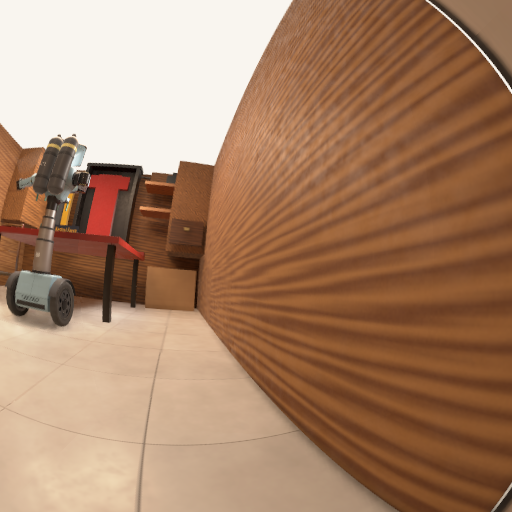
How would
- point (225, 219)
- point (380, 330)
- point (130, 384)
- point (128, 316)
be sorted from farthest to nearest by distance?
1. point (128, 316)
2. point (225, 219)
3. point (130, 384)
4. point (380, 330)

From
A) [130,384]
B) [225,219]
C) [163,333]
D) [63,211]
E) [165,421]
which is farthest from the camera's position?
[63,211]

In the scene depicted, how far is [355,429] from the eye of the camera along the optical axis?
1.105 ft

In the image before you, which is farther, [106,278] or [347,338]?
[106,278]

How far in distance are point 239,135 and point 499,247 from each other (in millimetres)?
1932

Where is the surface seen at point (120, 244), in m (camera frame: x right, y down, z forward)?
(-1.191, -0.101, 1.743)

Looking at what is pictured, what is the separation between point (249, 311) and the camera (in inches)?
41.17

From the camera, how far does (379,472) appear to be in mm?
238

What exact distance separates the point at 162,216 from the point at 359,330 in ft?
11.620

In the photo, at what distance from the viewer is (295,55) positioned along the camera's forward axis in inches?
30.21

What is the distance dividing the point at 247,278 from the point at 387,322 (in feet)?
2.731

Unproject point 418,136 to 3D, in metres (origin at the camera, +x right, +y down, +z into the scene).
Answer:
(0.281, -0.206, 0.281)

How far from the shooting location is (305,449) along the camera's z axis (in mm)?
419

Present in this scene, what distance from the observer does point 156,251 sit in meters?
3.558

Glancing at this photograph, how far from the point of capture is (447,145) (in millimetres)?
229

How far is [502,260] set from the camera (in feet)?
0.517

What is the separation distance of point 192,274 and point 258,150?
2.510m

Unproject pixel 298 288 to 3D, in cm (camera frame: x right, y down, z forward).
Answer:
(12.4, 9.5, 64.7)

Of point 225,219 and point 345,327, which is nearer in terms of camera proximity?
point 345,327

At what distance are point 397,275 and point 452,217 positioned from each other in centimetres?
13.7

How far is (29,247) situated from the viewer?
8.769 ft

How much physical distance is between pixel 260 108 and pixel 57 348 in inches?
72.06
